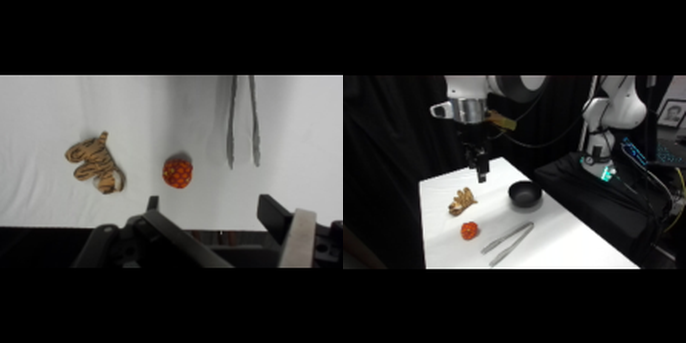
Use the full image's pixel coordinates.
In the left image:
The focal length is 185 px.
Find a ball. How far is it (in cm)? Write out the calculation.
Pixel: (176, 172)
Endpoints: (162, 173), (190, 173)
Size in pixels = 190 - 162 = 28 px
Actual size ~ 6.0 cm
Depth = focal length * actual size / size in pixels = 185 * 6.0 / 28 = 39.6 cm
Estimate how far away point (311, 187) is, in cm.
44.7
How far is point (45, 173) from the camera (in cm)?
44.8
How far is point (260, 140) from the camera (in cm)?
40.6
